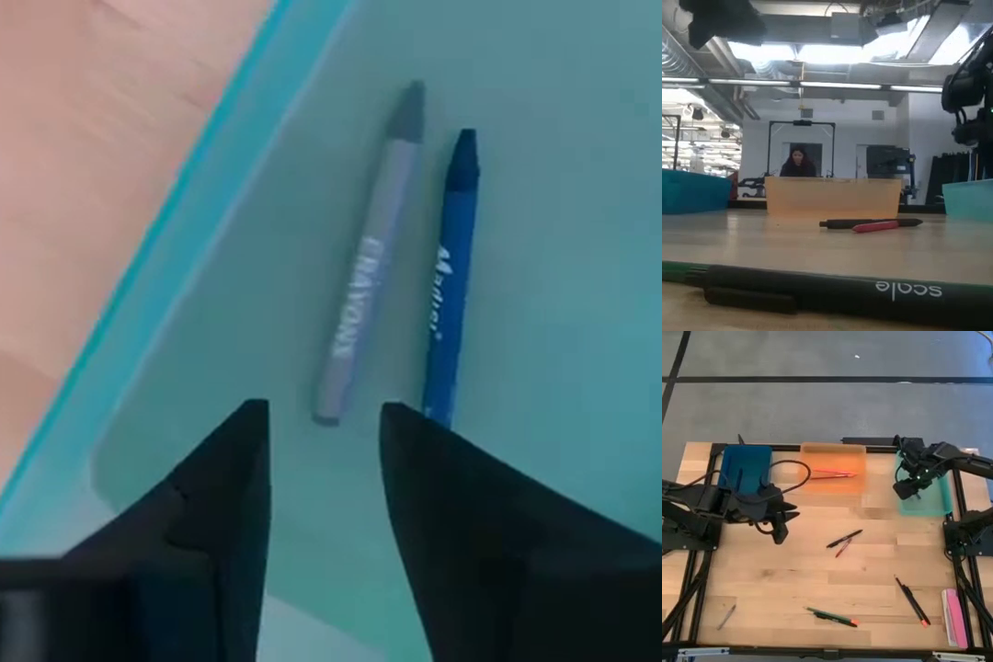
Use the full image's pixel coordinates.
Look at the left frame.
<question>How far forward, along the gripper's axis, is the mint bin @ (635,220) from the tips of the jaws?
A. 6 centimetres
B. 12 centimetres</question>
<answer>A. 6 centimetres</answer>
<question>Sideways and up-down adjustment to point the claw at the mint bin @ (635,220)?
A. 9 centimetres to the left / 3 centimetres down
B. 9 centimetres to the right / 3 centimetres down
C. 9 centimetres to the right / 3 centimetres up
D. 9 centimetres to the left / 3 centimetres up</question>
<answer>C. 9 centimetres to the right / 3 centimetres up</answer>
